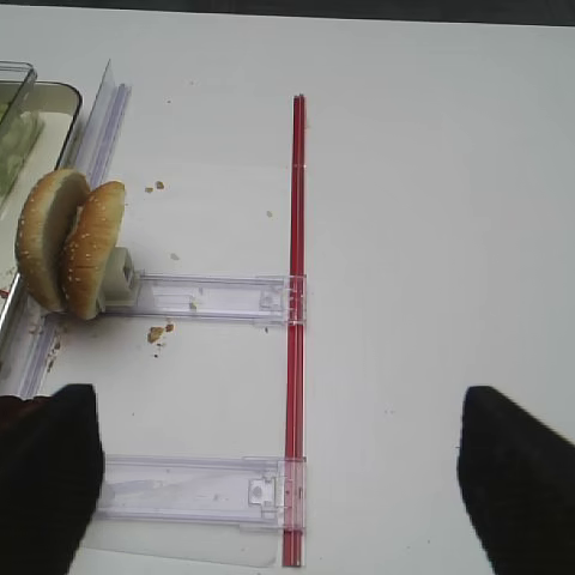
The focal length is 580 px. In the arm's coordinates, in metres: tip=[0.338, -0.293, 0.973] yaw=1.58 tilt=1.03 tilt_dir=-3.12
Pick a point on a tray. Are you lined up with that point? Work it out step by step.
Tray: at (0, 332)
Going straight down, the gripper lands: below the picture
Offset right in the picture: about -0.176 m
Offset up in the picture: about 0.147 m
Picture right, in the arm's axes = (cos(yaw), sin(yaw)) = (cos(1.58), sin(1.58)) = (-0.009, 1.000)
Picture up, in the arm's axes = (-sin(yaw), cos(yaw)) = (-1.000, -0.009)
Move = offset right * picture right + offset up * picture up = -0.176 * (-0.009, 1.000) + 0.147 * (-1.000, -0.009) = (-0.145, -0.177) m
New position = tip + move = (0.338, -0.293) + (-0.145, -0.177) = (0.193, -0.470) m
Distance to move = sqrt((-0.145)^2 + (-0.177)^2) = 0.229 m
Lined up (within 0.02 m)? 0.229 >= 0.02, so no
